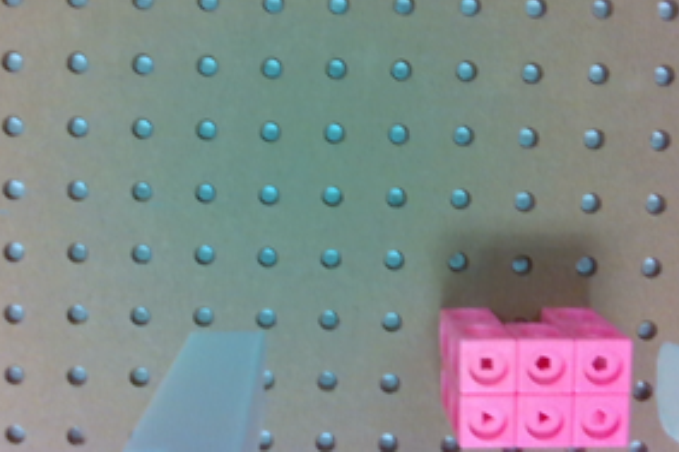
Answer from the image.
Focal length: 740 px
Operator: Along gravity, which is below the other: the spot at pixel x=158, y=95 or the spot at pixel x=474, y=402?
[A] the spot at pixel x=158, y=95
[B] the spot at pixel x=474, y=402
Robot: [A] the spot at pixel x=158, y=95
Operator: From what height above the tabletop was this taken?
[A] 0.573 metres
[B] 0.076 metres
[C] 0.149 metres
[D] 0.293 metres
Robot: [D] 0.293 metres
